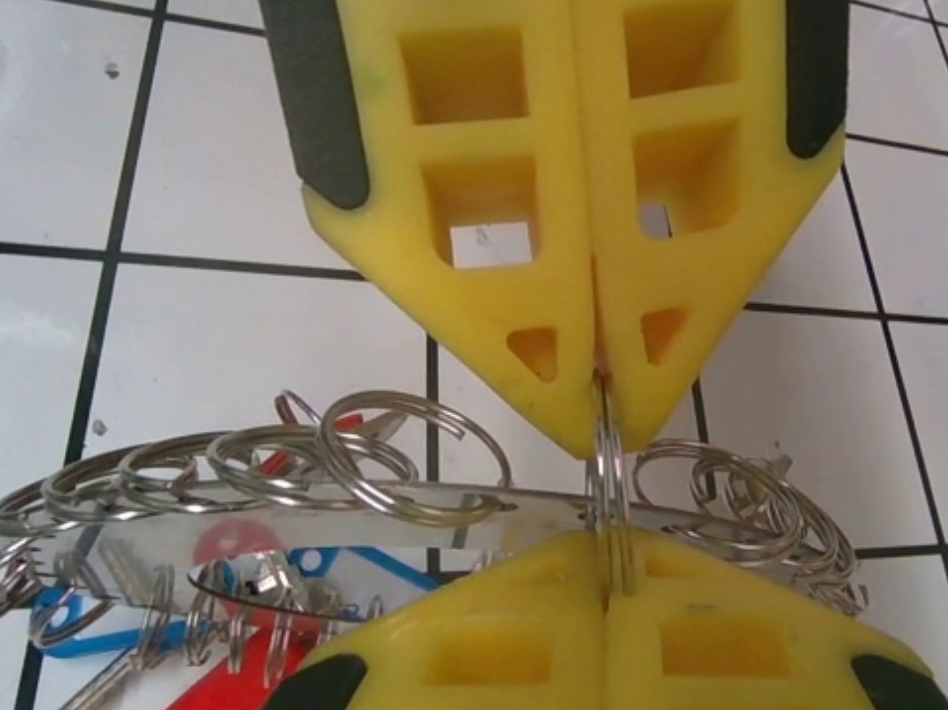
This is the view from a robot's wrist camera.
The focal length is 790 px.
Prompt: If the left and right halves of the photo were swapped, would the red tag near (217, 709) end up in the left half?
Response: no

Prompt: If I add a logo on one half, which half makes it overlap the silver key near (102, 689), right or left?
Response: left

